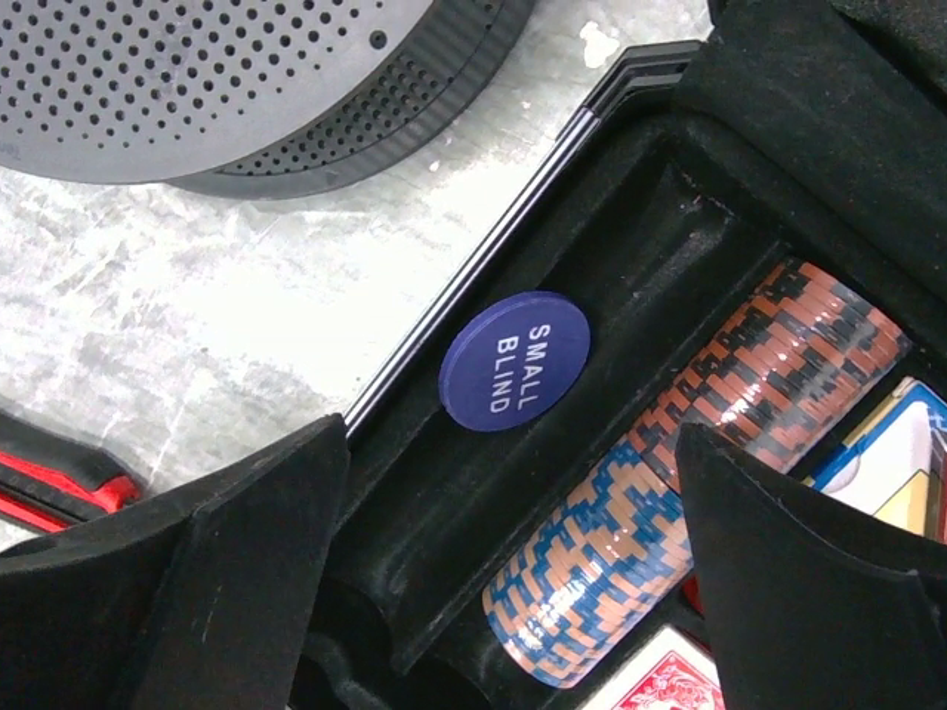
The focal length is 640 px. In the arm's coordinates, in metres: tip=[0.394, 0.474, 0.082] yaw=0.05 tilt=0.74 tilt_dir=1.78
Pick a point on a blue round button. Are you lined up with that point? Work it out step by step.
Blue round button: at (514, 360)
Going straight down, the gripper lands at: (535, 395)
Offset right in the image: about -0.004 m
Offset up in the image: about 0.012 m
Image right, in the arm's axes = (cos(yaw), sin(yaw)) = (cos(0.05), sin(0.05)) = (0.999, 0.050)
Image up, in the arm's axes = (-sin(yaw), cos(yaw)) = (-0.050, 0.999)
Move = offset right * image right + offset up * image up = -0.004 * (0.999, 0.050) + 0.012 * (-0.050, 0.999) = (-0.005, 0.012) m
Target = tip + move = (0.394, 0.474) + (-0.005, 0.012) = (0.389, 0.486) m
Distance to move = sqrt((-0.005)^2 + 0.012^2) = 0.013 m
Lined up (within 0.02 m)? 0.013 < 0.02, so yes
